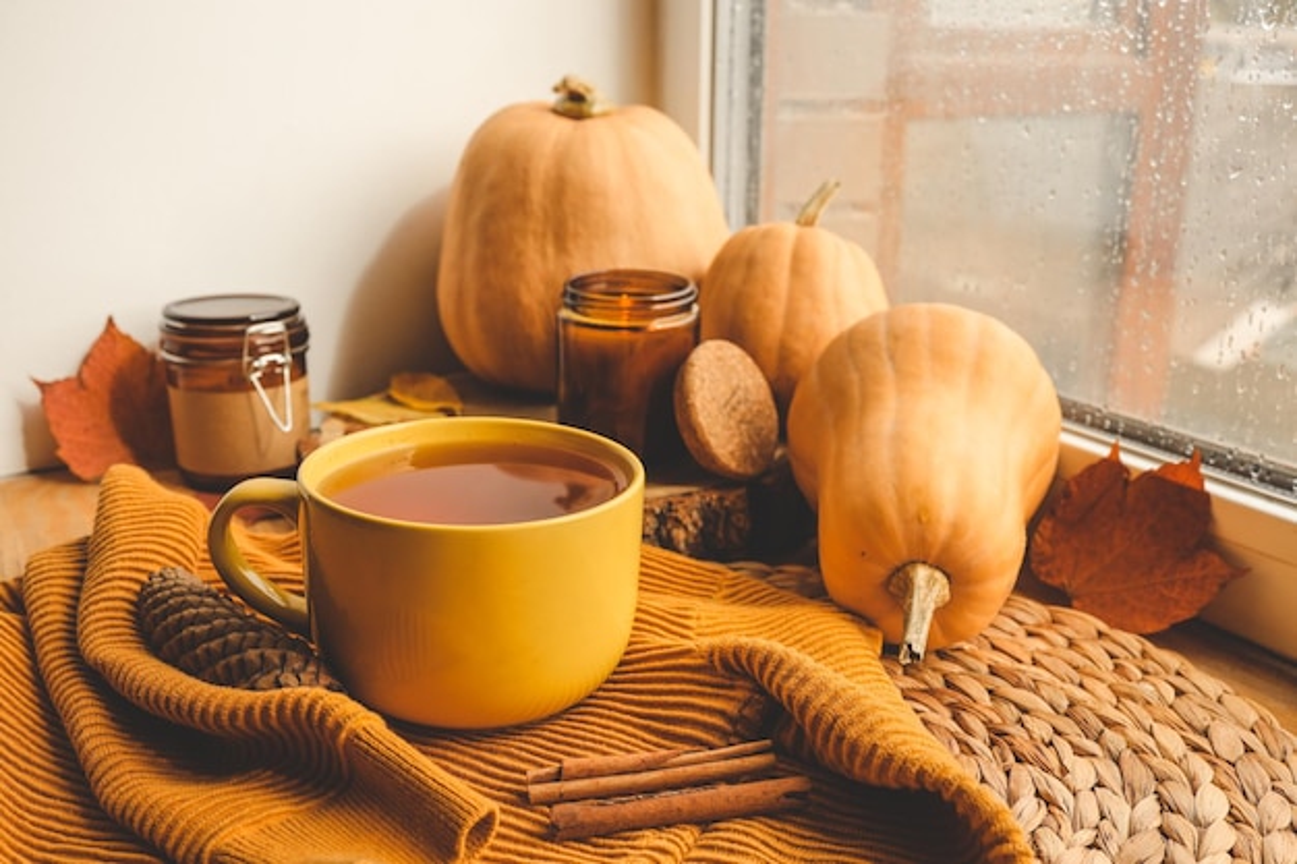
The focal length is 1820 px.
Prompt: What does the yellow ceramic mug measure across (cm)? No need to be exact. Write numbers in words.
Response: ten centimetres

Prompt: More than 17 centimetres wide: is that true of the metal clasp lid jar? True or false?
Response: false

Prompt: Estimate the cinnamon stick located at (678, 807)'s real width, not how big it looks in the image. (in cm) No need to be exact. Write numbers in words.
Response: one centimetre

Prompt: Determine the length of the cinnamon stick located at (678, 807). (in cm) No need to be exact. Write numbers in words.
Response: eight centimetres

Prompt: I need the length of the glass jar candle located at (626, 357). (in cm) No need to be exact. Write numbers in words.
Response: nine centimetres

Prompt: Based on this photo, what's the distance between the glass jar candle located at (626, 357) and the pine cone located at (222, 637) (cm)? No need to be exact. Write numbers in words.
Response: twenty-four centimetres

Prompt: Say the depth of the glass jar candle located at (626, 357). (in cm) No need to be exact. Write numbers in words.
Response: eighty centimetres

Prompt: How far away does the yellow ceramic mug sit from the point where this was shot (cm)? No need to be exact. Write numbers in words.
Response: fifty-nine centimetres

